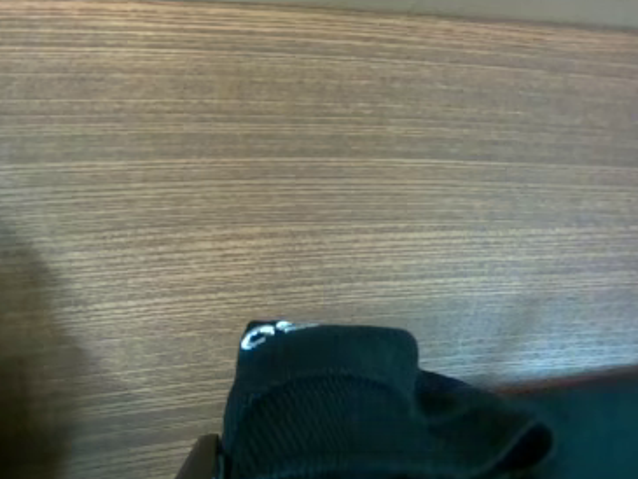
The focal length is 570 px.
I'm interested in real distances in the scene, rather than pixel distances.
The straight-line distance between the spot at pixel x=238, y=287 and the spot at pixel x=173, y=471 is 3.5 inches.
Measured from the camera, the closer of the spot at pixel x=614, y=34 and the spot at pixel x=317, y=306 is the spot at pixel x=317, y=306.
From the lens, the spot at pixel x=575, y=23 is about 15.8 inches away.
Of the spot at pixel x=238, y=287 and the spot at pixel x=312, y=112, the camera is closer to the spot at pixel x=238, y=287.
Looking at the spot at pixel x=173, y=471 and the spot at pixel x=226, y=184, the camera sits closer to the spot at pixel x=173, y=471.
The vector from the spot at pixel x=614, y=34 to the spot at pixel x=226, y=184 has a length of 11.5 inches.
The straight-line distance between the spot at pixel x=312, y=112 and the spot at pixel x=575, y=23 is 8.0 inches.
